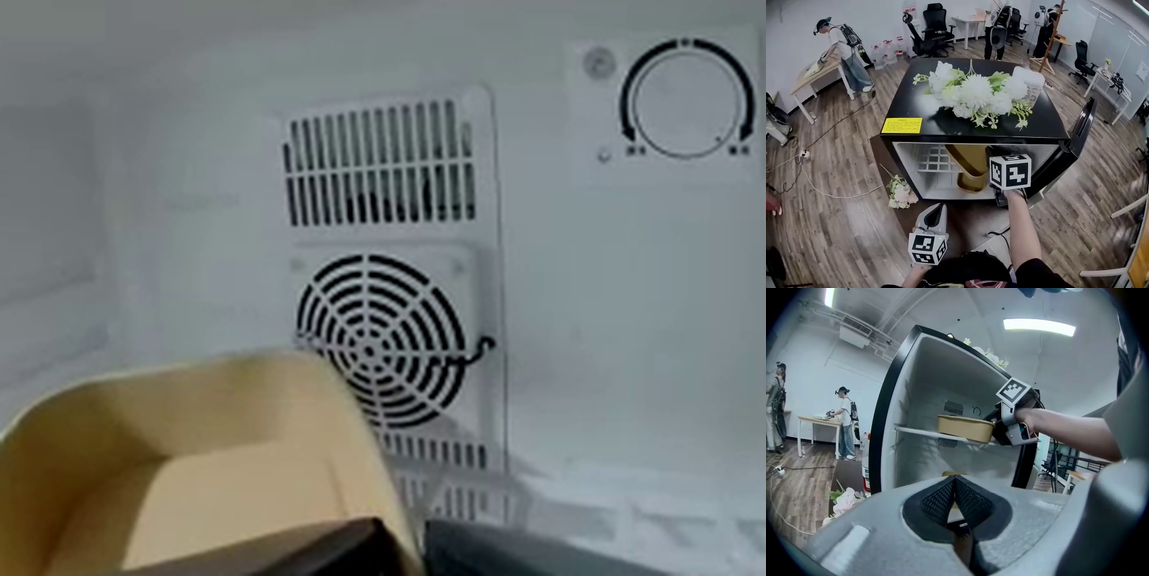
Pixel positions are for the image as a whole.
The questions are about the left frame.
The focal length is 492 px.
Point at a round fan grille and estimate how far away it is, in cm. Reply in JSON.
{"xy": [391, 328], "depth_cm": 21.0}
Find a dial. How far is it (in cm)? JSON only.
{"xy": [688, 99], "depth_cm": 15.1}
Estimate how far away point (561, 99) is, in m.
0.169
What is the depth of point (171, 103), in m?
0.235
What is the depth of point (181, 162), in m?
0.244
